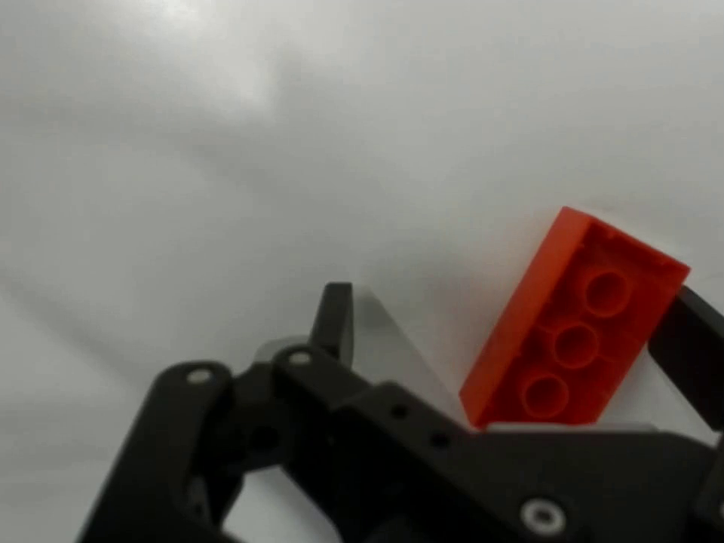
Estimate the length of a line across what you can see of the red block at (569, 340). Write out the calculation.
Physical span ≈ 3.7 cm
Opposite edges: (507, 305), (627, 372)
Span in the image = √((627 − 507)² + (372 − 305)²) = 137 px
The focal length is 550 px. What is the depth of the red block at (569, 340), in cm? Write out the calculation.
Depth = focal length × physical span / span in the image = 550 × 3.7 / 137 = 14.9 cm
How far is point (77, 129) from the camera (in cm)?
14.8
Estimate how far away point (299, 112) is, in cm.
15.0
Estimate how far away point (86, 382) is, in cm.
16.5
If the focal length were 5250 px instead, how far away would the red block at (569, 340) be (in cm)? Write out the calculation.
Depth = focal length × physical span / span in the image = 5250 × 3.7 / 137 = 141.8 cm
